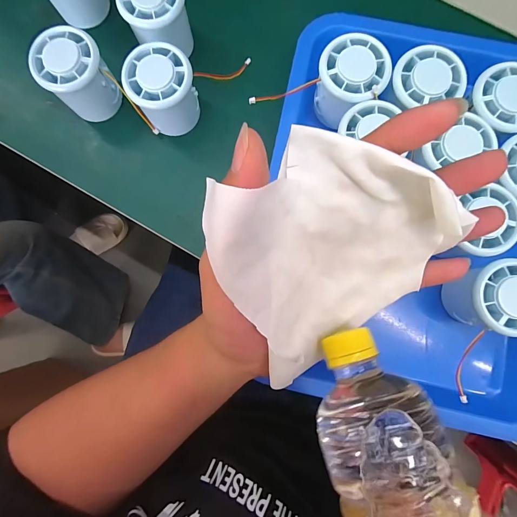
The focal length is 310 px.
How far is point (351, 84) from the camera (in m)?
0.249
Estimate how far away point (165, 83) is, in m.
0.257
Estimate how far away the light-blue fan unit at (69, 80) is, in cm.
28.9
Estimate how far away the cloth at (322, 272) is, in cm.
16.4
